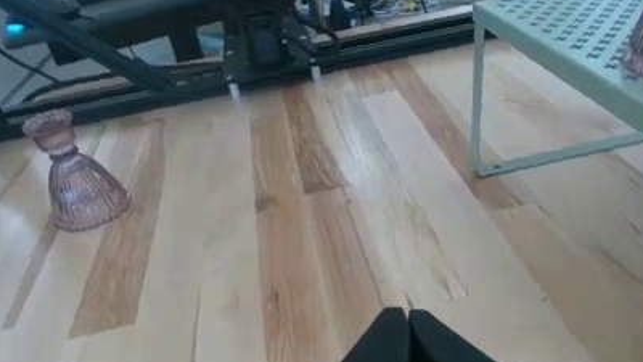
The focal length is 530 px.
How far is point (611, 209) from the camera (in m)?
0.38
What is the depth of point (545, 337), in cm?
29.5
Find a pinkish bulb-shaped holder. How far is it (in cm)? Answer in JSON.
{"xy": [87, 192], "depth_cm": 45.4}
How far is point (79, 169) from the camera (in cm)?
45.0
